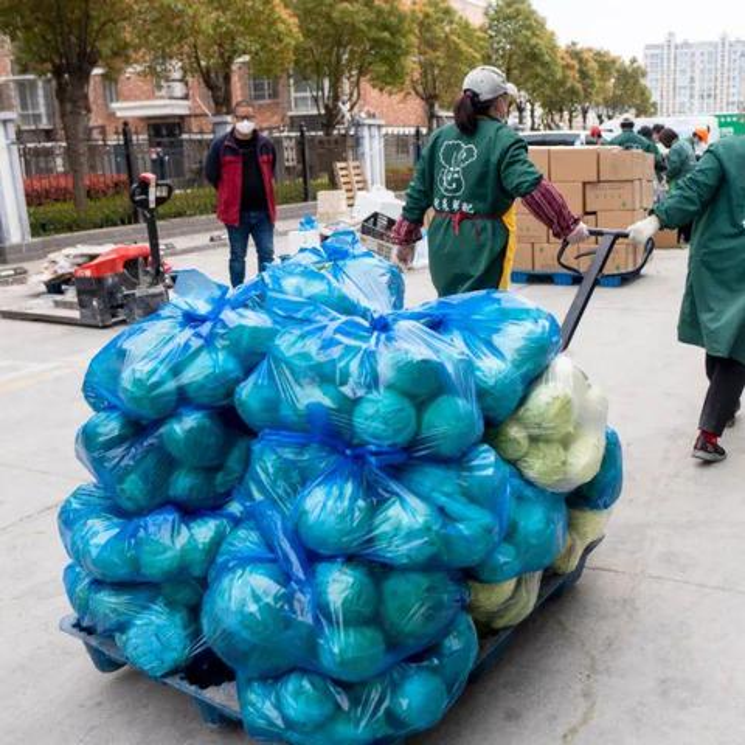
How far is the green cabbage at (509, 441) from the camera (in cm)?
269.3
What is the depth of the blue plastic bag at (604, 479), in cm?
309.8
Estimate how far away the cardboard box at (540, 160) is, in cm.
964.1
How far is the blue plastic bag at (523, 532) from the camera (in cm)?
262.9
